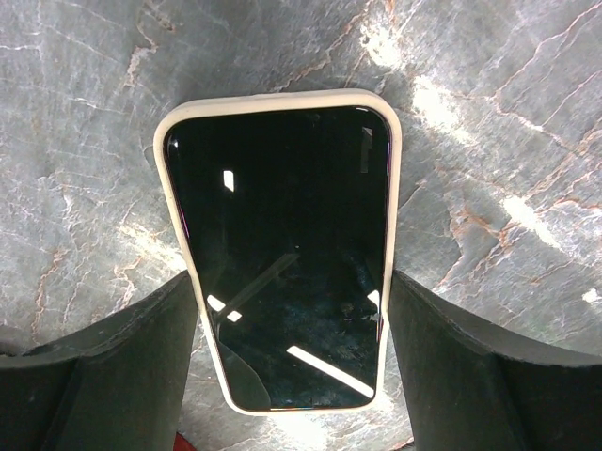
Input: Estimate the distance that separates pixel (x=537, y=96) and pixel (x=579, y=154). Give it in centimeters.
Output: Around 2.8 centimetres.
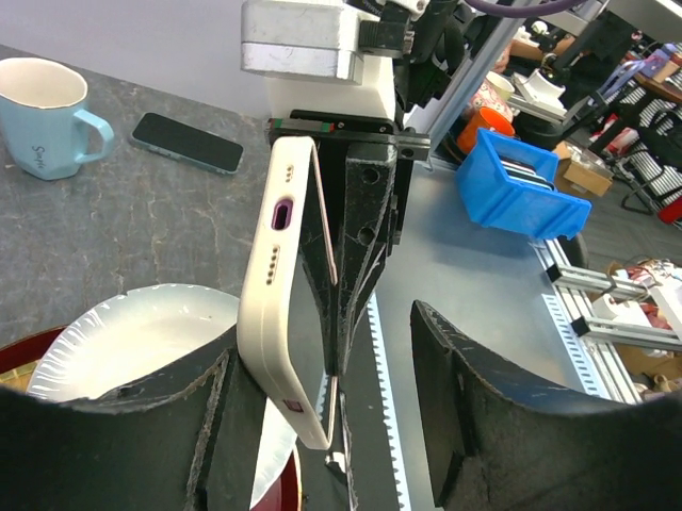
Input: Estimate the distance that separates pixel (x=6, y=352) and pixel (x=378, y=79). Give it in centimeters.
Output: Around 37.1 centimetres.
